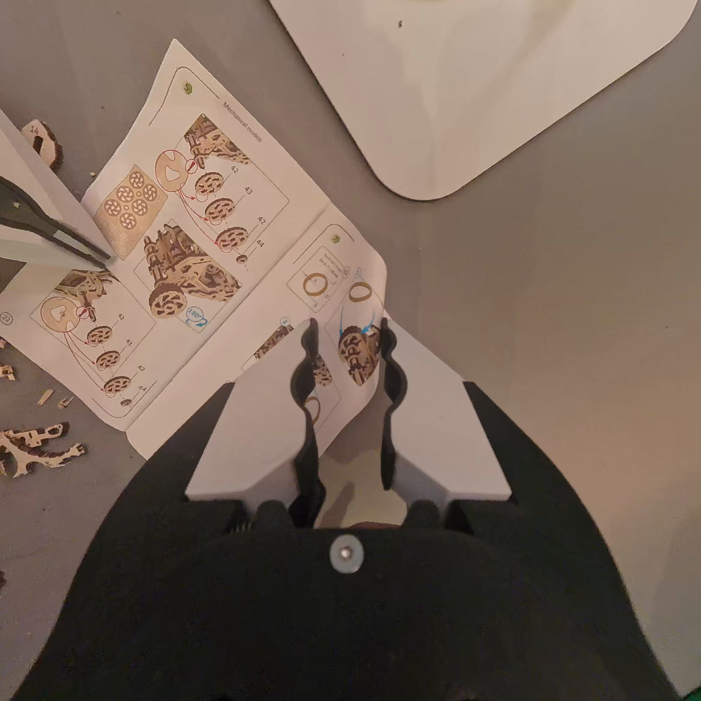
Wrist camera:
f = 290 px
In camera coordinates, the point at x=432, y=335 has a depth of 15.7 centimetres.
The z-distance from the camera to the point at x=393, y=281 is 15.2 centimetres.
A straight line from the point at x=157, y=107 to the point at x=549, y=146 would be 19.0 centimetres long.
